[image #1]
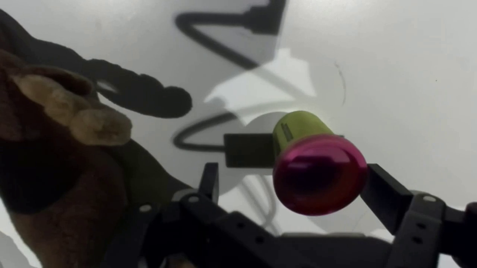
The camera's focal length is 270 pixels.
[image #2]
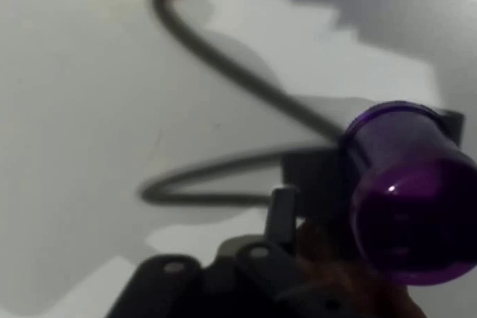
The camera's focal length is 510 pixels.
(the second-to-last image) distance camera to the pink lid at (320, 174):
0.15 m
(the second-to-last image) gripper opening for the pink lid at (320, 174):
0.05 m
